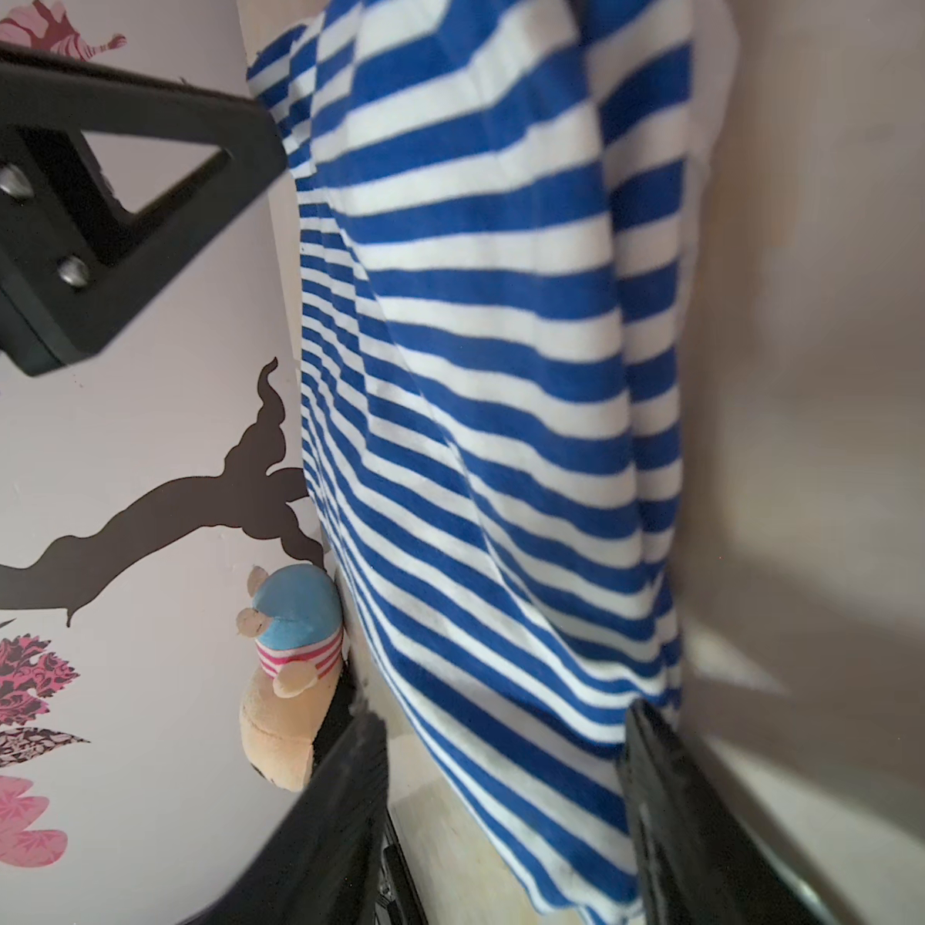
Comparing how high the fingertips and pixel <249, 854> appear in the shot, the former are higher.
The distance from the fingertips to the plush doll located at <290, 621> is 37.9 centimetres.
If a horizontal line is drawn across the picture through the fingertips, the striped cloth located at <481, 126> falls above it.
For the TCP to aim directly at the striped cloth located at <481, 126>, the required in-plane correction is 0.5 centimetres to the left and 9.3 centimetres up.
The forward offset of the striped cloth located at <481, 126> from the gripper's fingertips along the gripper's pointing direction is 1.7 centimetres.
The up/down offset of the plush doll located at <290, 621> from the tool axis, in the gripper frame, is 21.6 centimetres down.
